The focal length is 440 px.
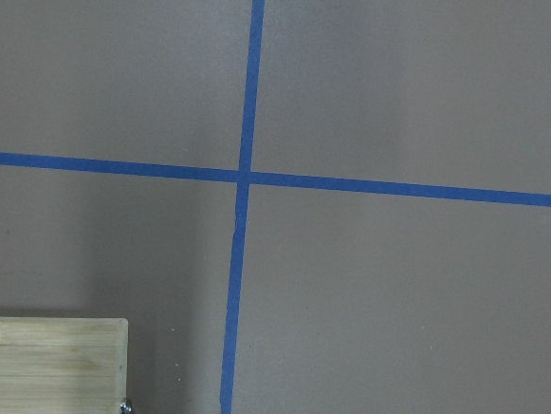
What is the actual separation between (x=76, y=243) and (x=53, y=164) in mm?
68

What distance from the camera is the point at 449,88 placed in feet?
1.265

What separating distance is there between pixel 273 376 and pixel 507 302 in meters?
0.210

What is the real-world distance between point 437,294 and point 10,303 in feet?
1.162

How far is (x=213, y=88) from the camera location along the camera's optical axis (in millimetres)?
373

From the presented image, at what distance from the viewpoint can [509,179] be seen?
385 millimetres

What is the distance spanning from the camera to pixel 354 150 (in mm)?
378

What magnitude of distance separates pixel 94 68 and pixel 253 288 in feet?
0.751

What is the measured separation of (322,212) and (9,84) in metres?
0.284

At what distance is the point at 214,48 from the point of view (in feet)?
1.230

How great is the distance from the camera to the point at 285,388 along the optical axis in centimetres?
36.4

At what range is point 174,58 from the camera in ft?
1.222

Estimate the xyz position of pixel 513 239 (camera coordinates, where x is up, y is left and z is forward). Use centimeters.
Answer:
(-2.8, -20.7, 38.2)

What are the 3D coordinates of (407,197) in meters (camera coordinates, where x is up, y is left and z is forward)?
(0.008, -0.114, 0.379)

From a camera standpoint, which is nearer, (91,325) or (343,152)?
(91,325)

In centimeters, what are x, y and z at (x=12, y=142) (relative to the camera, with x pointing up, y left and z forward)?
(5.3, 21.8, 36.1)

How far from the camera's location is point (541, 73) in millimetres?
392

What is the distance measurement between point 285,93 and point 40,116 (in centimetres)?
20.7

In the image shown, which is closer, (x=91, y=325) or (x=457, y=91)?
(x=91, y=325)

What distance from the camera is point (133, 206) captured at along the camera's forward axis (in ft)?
1.194

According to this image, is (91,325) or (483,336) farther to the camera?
(483,336)
